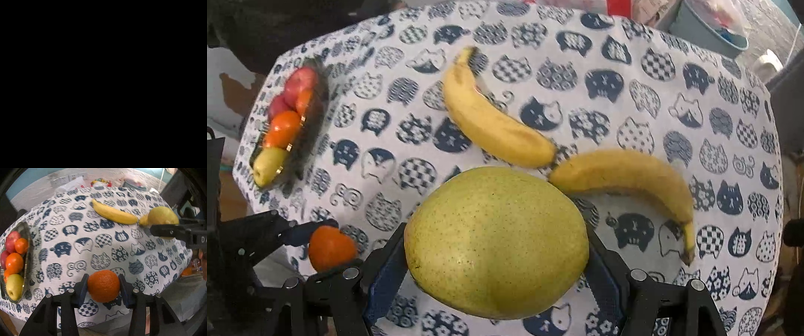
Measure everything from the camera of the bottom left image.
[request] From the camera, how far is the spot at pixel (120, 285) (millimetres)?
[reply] 96 mm.
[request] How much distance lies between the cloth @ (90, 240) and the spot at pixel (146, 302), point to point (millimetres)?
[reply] 161 mm.
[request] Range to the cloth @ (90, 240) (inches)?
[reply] 7.0 in.
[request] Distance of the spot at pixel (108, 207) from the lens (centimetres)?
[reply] 18.4 cm.
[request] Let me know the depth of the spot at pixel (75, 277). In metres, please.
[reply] 0.145 m.
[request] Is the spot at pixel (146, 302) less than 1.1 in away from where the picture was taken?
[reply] No.
